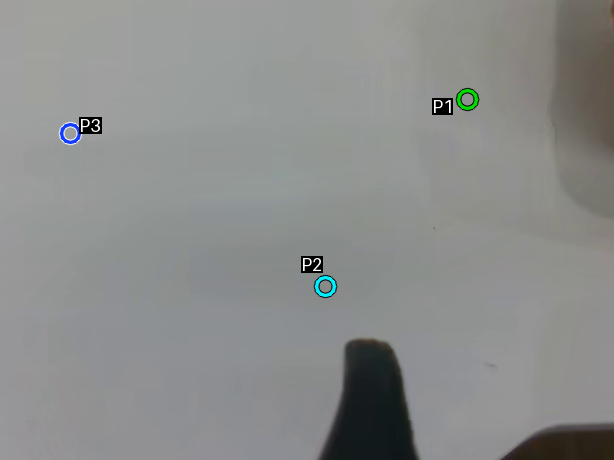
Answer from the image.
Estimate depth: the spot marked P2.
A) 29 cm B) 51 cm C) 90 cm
B)
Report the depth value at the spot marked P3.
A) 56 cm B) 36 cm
A)
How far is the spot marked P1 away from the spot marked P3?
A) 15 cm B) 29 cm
B)
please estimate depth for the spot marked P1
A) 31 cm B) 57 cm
B)
